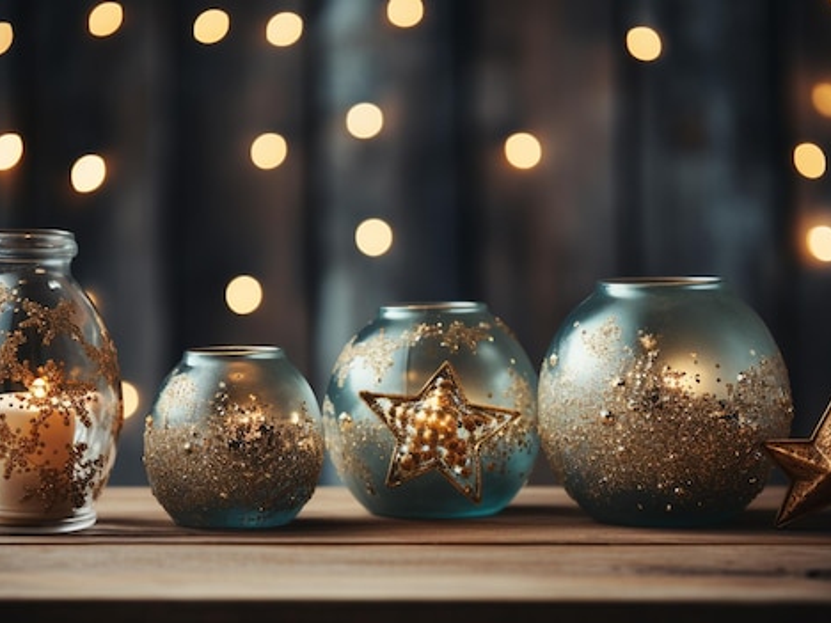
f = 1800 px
Tell me how wide the gold star ornament at (439,432) is. (Unit: cm)
6.9 centimeters
I'd like to know the width of the large round teal vase at (663,402). (Unit: cm)
12.8 centimeters
Can you tell how far the large round teal vase at (663,402) is from the camera (cm)?
89.7 centimeters
